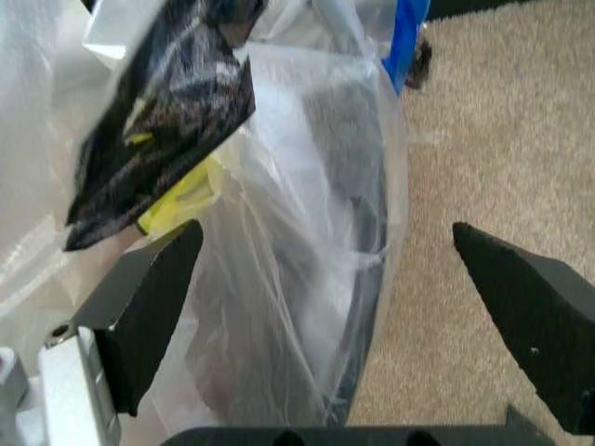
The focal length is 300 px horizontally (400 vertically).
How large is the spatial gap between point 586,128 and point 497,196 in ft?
0.375

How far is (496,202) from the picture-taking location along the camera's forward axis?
34.2 cm

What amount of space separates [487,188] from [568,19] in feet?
0.655

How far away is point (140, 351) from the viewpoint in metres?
0.075

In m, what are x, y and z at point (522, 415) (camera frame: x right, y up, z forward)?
(0.221, -0.138, 0.287)

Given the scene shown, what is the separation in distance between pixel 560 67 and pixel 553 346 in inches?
16.42

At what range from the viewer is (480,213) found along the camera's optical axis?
0.343 m

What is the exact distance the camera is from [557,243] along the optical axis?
1.042 feet

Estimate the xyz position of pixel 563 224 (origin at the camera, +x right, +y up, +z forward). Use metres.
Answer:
(0.291, 0.001, 0.321)

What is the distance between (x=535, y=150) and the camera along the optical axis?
0.345 m

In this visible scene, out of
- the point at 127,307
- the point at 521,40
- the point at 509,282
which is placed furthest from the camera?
the point at 521,40

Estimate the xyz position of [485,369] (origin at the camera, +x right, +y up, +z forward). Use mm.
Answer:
(196, -110, 304)

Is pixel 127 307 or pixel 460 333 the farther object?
pixel 460 333

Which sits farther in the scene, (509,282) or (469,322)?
(469,322)

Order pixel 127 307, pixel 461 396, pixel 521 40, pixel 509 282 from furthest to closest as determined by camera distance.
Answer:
pixel 521 40 → pixel 461 396 → pixel 509 282 → pixel 127 307

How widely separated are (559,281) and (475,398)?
275 millimetres

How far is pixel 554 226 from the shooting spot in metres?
0.322

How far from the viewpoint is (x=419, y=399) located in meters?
0.309

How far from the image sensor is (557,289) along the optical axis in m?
0.076

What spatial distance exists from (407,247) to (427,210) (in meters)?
0.042

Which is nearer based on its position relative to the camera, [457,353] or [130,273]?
[130,273]

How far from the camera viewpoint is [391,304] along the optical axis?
1.114 feet
